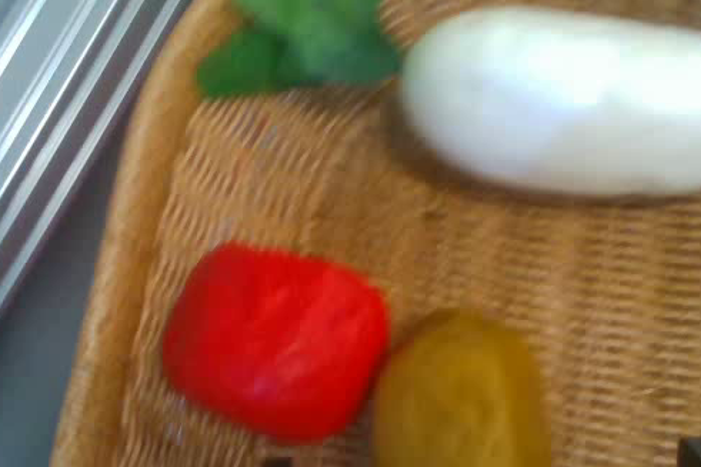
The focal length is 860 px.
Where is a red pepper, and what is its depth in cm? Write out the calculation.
Position in the image: (277, 340)
Edge pixels: (177, 301), (368, 377)
Span in pixels = √((368 − 177)² + (377 − 301)²) = 206 px
Real span ≈ 7.1 cm
Distance = focal length × real span / span in pixels = 860 × 7.1 / 206 = 29.6 cm
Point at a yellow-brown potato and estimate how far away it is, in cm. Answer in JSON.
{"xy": [463, 443], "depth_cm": 25.7}
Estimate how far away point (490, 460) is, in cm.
25.5
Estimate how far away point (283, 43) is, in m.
0.323
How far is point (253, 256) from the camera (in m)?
0.285
